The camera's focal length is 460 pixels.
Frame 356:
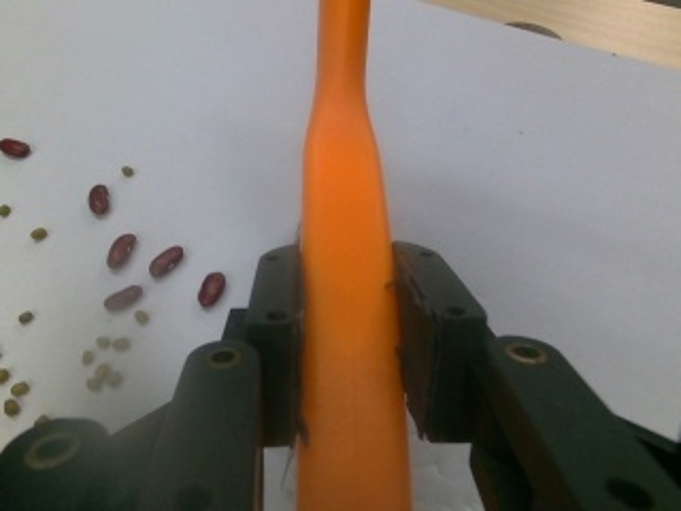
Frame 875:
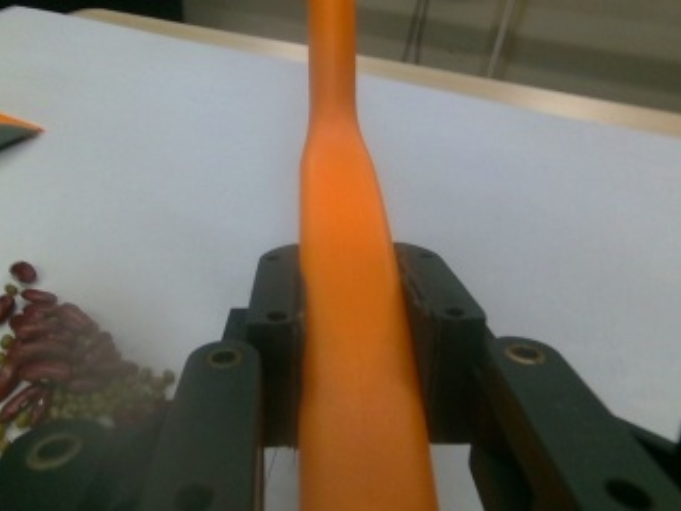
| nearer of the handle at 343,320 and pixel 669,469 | pixel 669,469 |
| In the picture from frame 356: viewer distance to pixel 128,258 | 7.3 in |
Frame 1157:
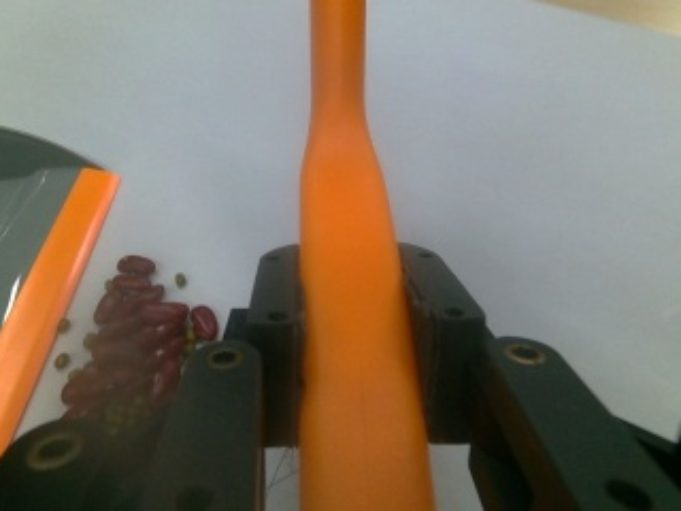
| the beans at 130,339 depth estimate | 6.2 in |
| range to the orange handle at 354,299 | 3.6 in |
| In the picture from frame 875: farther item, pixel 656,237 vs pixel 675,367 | pixel 656,237 |
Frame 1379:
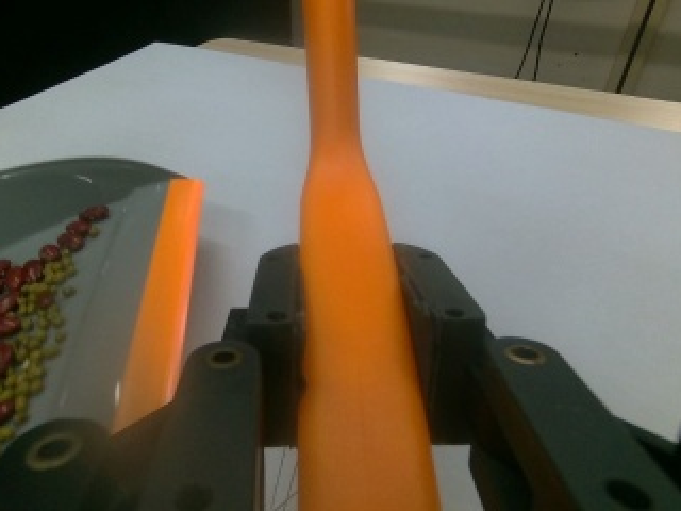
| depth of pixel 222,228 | 10.2 in |
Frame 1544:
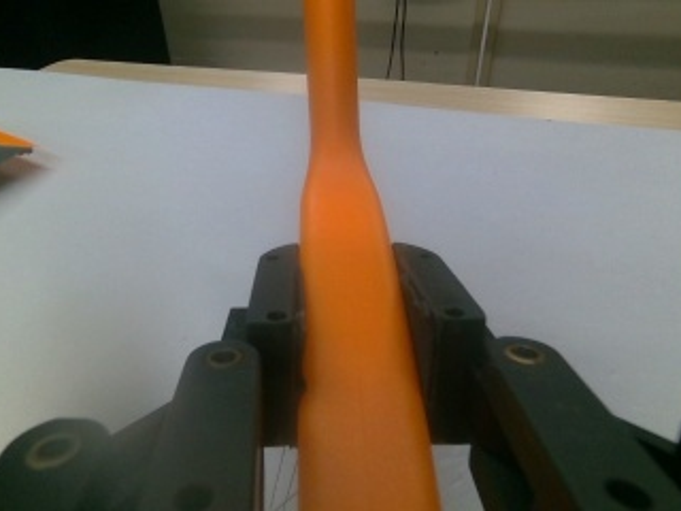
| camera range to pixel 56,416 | 6.6 in |
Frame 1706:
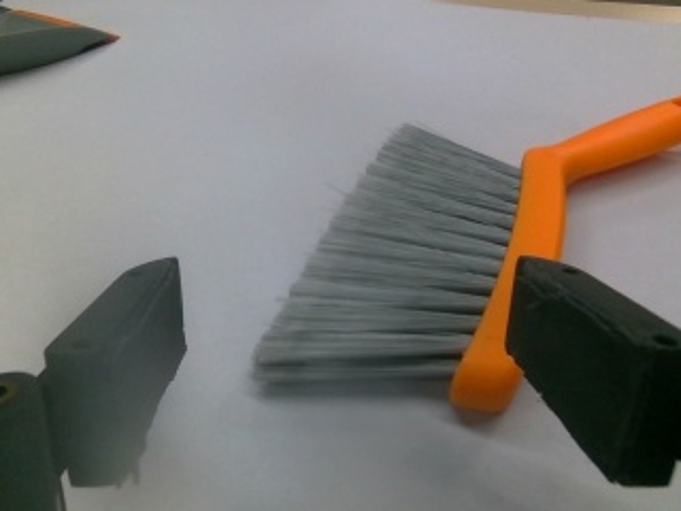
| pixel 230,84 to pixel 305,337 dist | 8.3 in |
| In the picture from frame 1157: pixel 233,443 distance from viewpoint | 2.1 in |
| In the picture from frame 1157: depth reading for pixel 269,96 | 9.7 in |
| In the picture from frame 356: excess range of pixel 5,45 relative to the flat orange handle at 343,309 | 6.9 in |
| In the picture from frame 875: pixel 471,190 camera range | 10.6 in |
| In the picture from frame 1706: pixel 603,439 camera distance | 2.9 in |
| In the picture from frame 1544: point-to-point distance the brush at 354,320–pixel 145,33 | 52.9 in |
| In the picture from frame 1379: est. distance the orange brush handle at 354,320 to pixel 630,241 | 8.2 in |
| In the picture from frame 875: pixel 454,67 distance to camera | 54.2 in |
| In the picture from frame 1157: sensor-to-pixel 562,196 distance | 8.1 in |
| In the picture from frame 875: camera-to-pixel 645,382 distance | 7.1 in |
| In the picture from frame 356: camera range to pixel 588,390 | 2.5 in |
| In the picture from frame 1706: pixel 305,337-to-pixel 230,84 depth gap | 5.7 in |
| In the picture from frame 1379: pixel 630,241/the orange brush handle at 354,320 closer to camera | the orange brush handle at 354,320 |
